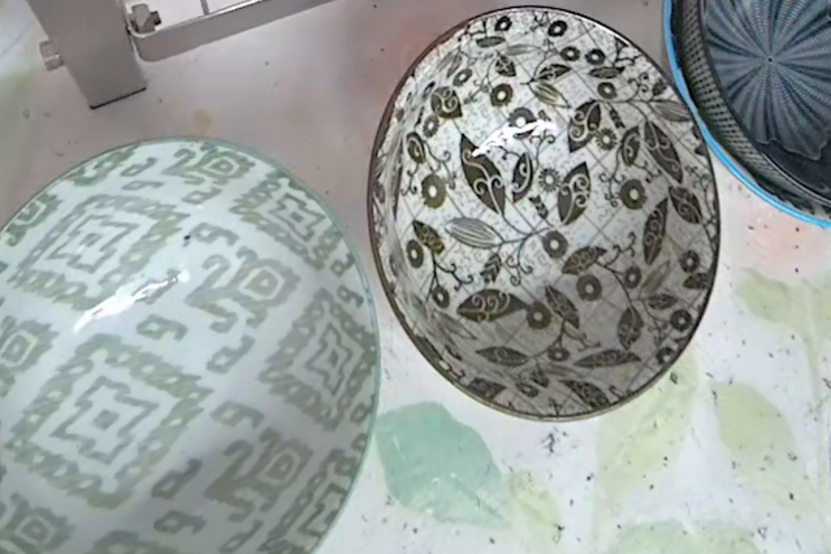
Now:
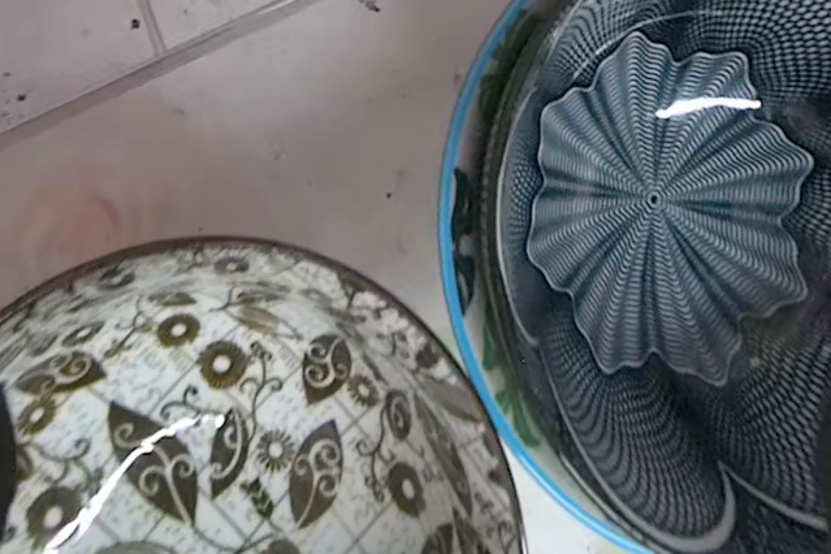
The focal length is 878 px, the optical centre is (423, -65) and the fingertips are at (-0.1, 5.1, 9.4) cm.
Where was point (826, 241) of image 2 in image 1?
out of view
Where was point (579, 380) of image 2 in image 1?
[739, 136]
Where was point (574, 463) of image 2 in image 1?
[742, 162]
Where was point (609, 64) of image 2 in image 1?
out of view
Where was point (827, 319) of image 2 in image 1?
out of view
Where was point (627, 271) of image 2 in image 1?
[756, 95]
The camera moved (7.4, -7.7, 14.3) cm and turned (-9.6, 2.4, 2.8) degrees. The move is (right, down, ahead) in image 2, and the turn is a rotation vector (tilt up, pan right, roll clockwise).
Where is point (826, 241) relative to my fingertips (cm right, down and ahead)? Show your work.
Match in image 1: out of view, so can't triangulate
Estimated depth ≈ 20.7 cm
Right of the camera ≈ 9.5 cm
Down from the camera ≈ 6.8 cm
Offset = (right, down, depth) - fingertips = (9.5, 6.8, 20.7) - (-0.1, 5.1, 9.4) = (9.6, 1.7, 11.3) cm
Is that point where the fingertips would close? no
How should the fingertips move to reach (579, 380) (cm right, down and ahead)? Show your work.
Match in image 1: (739, 136)
Lens distortion: small
Without the rotation = (739, 136) rotated by (9.6, -2.4, -2.8) degrees = (697, -30)
Parallax in y = -30 - 380 = -410 px
Pixels from centre = -30 - (-65) = 35 px
Depth = (focal length · move down - pixels from centre · move ahead) / parallax = (878 · (-7.7) - 35 · 14.3) / (-410) = (-6760.6 - 500.5) / (-410) = -7261.1 / (-410) = 17.7 cm
Right of the camera ≈ 3.2 cm
Down from the camera ≈ 8.4 cm
Offset = (right, down, depth) - fingertips = (3.2, 8.4, 17.7) - (-0.1, 5.1, 9.4) = (3.3, 3.3, 8.3) cm
Is that point where the fingertips would close? no
